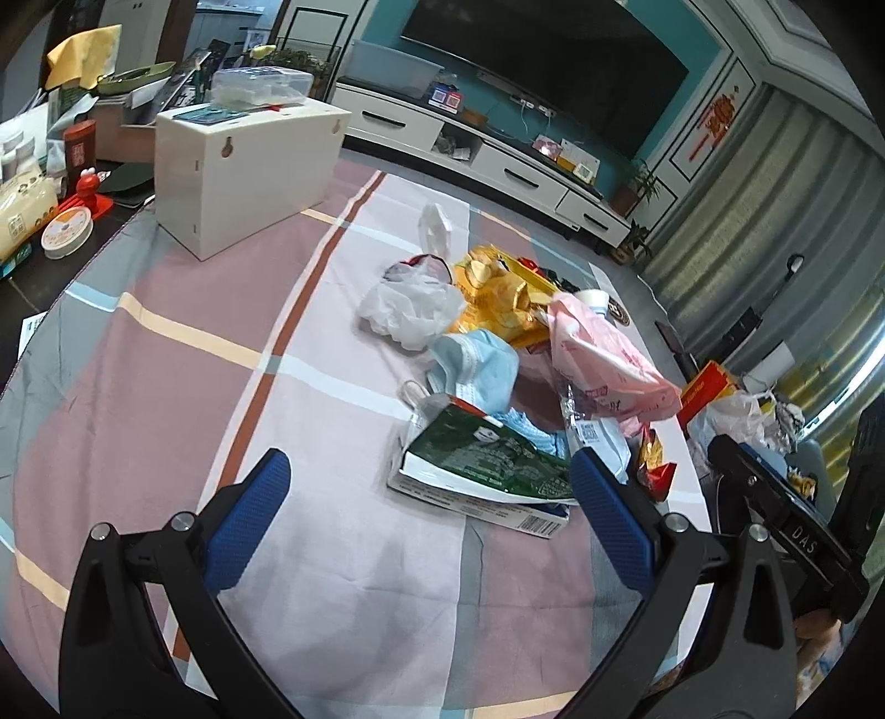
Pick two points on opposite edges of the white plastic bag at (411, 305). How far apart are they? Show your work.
Real size ≈ 5.8 cm
Edges: (384, 335), (437, 279)
Size in the image = √((437 − 384)² + (335 − 279)²) = 77 px
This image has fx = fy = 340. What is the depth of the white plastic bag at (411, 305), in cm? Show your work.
Depth = focal length × real size ÷ size in the image = 340 × 5.8 ÷ 77 = 25.6 cm
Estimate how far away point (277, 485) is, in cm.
9.4
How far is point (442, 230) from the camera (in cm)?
26.9
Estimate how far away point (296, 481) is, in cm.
17.7
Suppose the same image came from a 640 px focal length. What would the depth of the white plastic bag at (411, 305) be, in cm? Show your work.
Depth = focal length × real size ÷ size in the image = 640 × 5.8 ÷ 77 = 48.2 cm
